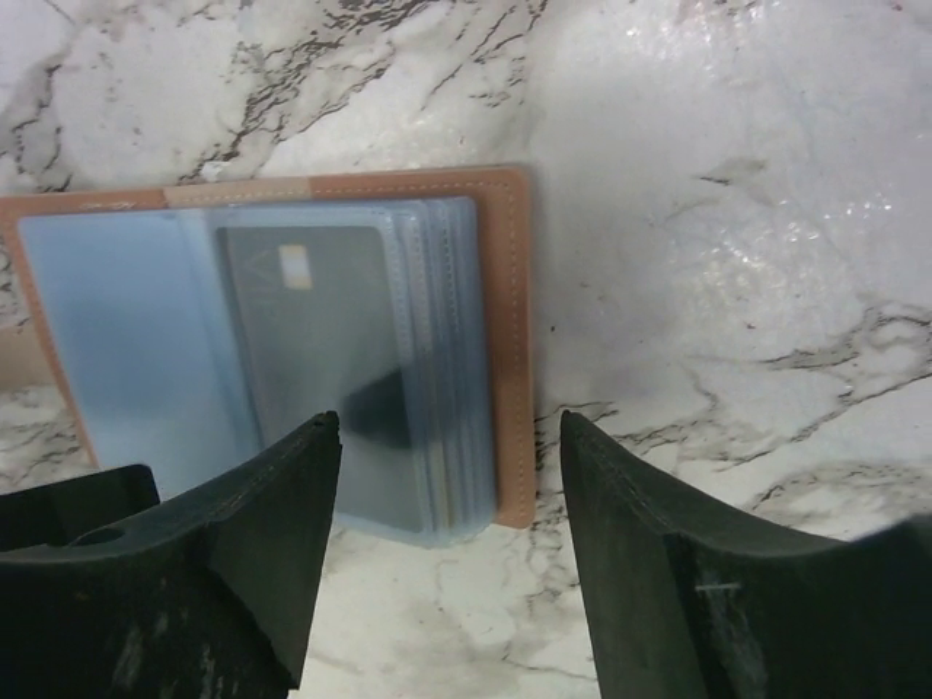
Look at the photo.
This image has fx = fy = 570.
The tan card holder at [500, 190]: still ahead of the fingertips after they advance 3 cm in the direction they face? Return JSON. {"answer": true}
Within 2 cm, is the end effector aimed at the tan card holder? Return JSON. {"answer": false}
